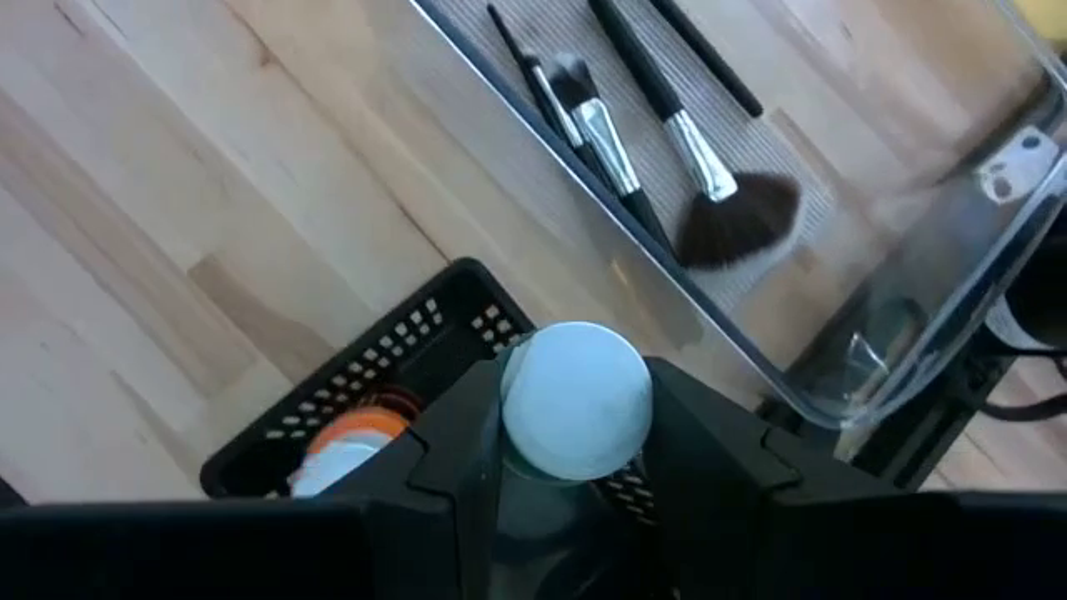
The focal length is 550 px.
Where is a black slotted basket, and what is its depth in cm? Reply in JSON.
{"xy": [454, 325], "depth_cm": 23.6}
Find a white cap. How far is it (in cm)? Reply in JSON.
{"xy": [576, 390], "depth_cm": 9.5}
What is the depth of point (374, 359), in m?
0.20
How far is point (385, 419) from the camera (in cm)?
16.3
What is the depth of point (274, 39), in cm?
23.9
